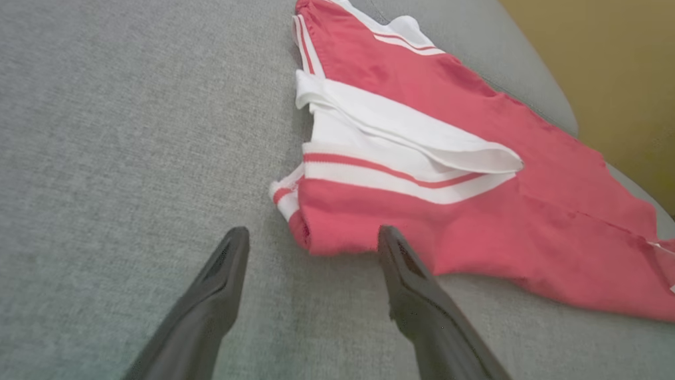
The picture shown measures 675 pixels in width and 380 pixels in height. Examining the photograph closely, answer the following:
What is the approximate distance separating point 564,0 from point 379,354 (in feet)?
3.829

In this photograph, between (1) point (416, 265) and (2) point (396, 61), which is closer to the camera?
(1) point (416, 265)

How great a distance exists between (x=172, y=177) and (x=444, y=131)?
151mm

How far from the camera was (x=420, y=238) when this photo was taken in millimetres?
151

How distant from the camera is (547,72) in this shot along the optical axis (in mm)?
782

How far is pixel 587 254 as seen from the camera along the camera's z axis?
24.1cm

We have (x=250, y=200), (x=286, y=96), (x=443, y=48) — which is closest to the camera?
(x=250, y=200)

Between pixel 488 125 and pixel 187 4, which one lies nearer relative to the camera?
pixel 187 4

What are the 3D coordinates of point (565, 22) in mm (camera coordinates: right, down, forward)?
(604, -444, 907)

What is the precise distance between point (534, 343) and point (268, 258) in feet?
0.503

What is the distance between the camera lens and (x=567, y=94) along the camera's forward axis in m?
0.821

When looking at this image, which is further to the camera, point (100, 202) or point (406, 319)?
point (100, 202)

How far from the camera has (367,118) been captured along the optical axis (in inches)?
6.97

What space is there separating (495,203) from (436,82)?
0.143 meters

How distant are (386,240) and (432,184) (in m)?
0.084

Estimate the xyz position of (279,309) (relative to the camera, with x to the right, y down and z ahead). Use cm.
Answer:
(-2.2, 4.6, 11.9)

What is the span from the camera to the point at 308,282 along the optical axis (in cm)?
13.1

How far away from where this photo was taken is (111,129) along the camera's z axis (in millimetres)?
125

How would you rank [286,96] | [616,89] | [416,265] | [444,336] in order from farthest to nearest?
[616,89] → [286,96] → [416,265] → [444,336]

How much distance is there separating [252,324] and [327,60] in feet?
0.557

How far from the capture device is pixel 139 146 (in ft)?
0.414

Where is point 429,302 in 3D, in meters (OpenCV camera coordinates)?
(0.022, 0.027, 0.077)

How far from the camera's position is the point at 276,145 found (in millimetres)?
162
